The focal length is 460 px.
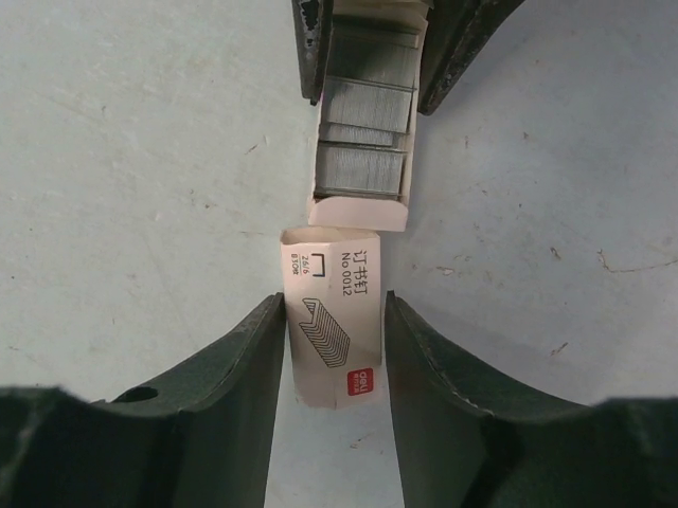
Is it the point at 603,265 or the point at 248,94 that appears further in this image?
the point at 603,265

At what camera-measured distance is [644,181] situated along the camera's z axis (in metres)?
0.155

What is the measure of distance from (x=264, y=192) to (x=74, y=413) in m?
0.113

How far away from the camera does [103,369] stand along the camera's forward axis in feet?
0.505

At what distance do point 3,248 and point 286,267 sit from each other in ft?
0.296

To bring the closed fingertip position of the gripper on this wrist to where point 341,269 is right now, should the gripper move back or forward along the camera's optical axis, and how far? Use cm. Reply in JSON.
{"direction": "back", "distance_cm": 1.8}

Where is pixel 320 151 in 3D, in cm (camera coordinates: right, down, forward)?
(-0.5, -2.9, 13.0)

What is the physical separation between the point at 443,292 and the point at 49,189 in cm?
13.0

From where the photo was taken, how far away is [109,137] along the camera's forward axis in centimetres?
13.6

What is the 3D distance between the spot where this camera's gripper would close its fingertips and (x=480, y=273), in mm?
53

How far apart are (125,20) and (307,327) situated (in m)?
0.102

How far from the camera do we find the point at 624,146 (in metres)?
0.152

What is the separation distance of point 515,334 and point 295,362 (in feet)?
0.269

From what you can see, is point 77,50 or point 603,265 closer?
point 77,50

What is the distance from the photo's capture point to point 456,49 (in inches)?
4.11

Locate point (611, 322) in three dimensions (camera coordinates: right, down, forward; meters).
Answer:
(0.101, 0.025, 0.168)

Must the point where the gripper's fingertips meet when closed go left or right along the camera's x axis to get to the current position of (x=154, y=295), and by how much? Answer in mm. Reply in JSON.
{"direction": "left", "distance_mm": 58}

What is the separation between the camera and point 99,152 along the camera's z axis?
0.136 metres

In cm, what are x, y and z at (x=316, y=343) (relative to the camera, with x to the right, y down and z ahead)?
(-0.7, 2.7, 13.5)

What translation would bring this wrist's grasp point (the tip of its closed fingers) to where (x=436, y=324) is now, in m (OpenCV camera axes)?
(0.037, 0.008, 0.012)

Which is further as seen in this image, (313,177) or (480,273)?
(480,273)

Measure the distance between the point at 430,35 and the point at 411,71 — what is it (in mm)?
12

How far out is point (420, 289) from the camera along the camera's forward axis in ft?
0.517

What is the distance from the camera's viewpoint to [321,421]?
0.548ft

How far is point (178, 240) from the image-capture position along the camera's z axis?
0.145 m
